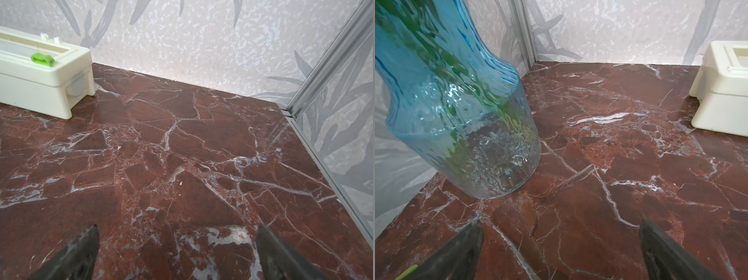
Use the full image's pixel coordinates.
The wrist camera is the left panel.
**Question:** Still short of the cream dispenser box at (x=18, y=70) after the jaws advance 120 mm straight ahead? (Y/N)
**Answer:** Y.

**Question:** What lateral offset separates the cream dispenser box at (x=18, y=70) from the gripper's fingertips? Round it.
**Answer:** 0.20 m to the left.

